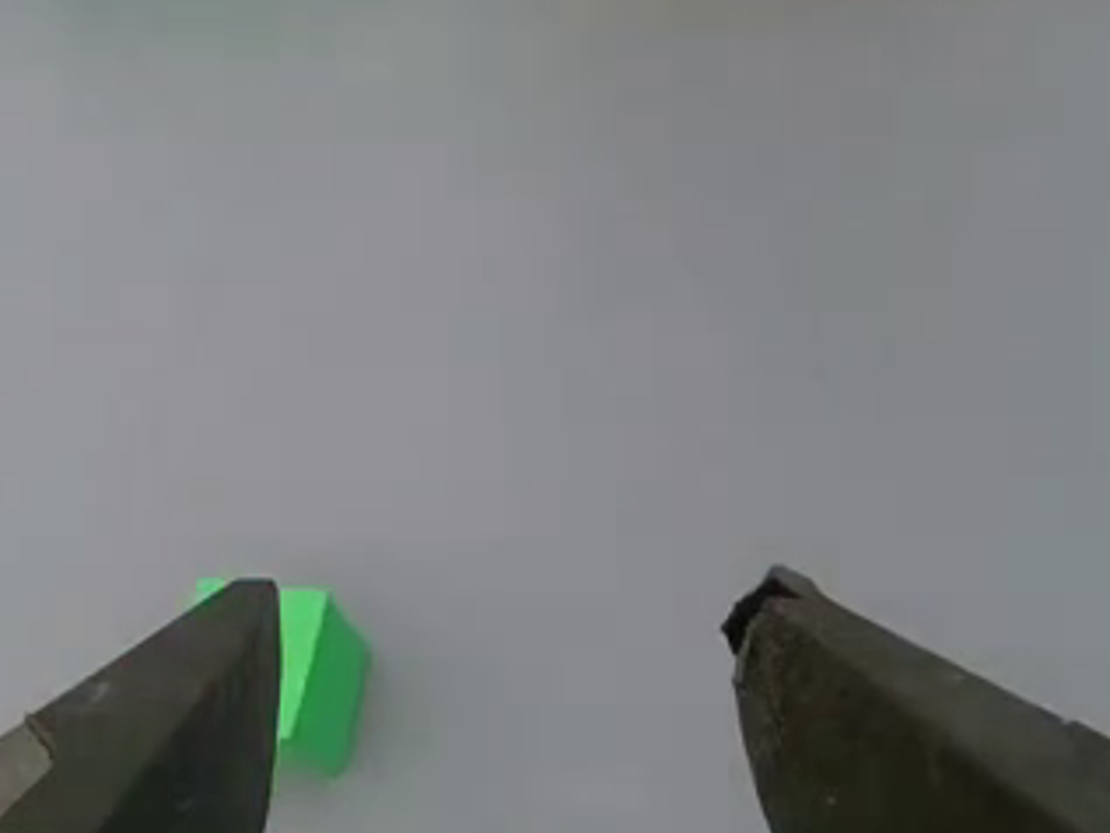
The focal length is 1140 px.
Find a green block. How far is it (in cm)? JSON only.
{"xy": [316, 673], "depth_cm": 22.0}
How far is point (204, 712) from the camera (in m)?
0.080
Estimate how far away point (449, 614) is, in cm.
24.5
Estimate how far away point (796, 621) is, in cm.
9.3
